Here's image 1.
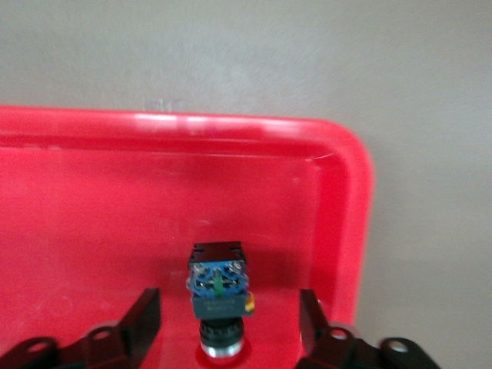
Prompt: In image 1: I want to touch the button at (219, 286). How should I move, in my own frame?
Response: Left by 0.3 inches, up by 0.1 inches, forward by 0.4 inches.

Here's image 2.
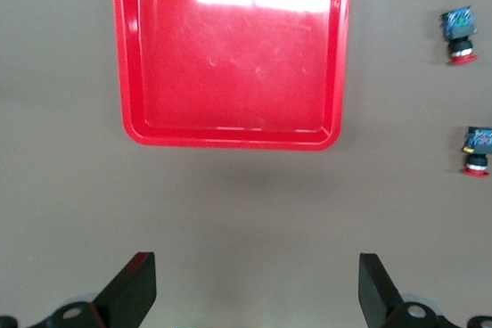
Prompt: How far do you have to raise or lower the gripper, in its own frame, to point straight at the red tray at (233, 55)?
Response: Up by 5.6 inches.

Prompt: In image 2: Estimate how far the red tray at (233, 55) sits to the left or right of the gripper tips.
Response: Left by 2.4 inches.

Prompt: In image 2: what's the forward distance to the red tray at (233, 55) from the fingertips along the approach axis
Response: Approx. 14.7 inches.

